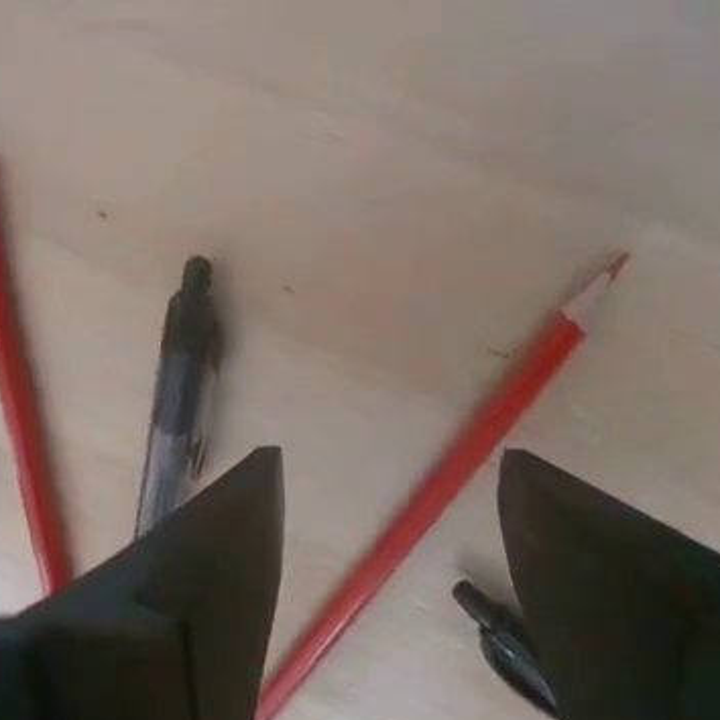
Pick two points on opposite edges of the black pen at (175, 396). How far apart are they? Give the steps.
True size ≈ 1.2 cm
Edge pixels: (155, 394), (210, 402)
Apparent size = √((210 − 155)² + (402 − 394)²) = 56 px
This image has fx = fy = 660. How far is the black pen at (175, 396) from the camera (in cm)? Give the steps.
Depth = focal length × true size ÷ apparent size = 660 × 1.2 ÷ 56 = 14.1 cm
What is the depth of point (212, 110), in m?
0.14
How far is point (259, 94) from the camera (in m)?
0.13
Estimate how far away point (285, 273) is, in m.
0.14
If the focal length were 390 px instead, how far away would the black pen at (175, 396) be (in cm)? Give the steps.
Depth = focal length × true size ÷ apparent size = 390 × 1.2 ÷ 56 = 8.4 cm
